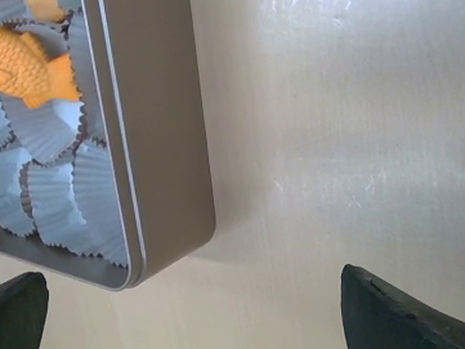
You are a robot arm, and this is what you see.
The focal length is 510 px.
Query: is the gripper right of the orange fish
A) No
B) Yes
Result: B
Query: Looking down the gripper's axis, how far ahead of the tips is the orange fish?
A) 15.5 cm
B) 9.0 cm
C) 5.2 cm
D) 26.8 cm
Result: A
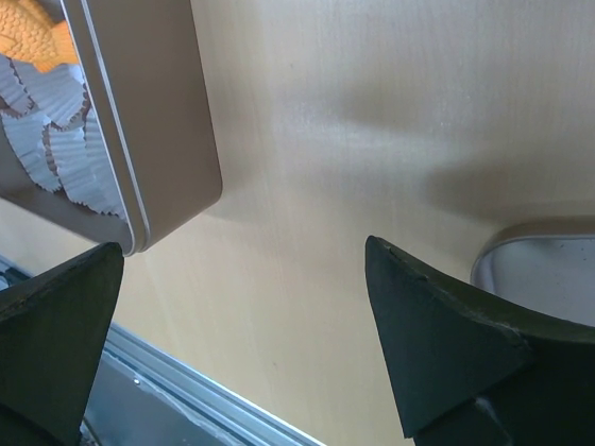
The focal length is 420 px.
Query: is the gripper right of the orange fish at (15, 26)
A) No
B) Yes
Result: B
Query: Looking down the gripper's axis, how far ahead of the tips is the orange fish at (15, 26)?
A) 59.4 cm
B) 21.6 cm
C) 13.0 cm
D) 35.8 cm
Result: C
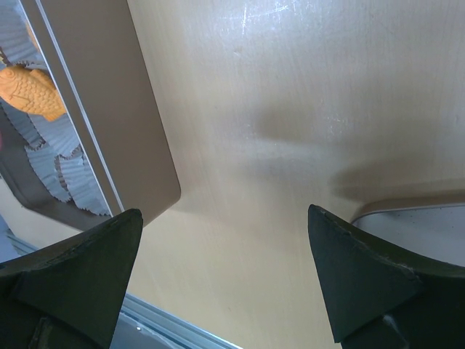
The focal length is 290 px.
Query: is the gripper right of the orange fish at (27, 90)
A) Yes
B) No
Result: A
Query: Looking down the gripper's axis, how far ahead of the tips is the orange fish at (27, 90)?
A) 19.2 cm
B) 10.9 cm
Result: B
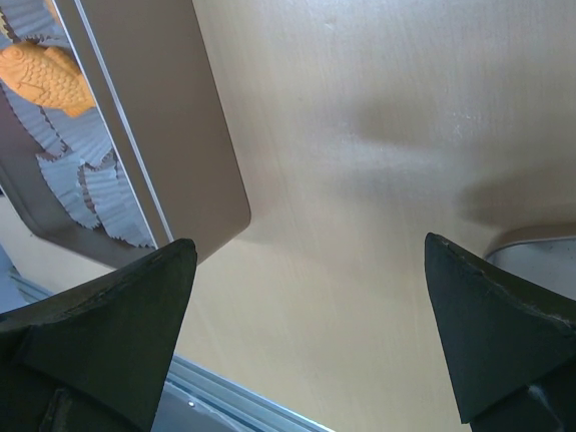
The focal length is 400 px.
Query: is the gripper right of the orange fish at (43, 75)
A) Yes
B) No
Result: A
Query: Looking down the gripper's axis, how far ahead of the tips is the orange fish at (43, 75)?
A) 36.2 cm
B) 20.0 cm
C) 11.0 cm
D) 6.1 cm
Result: C
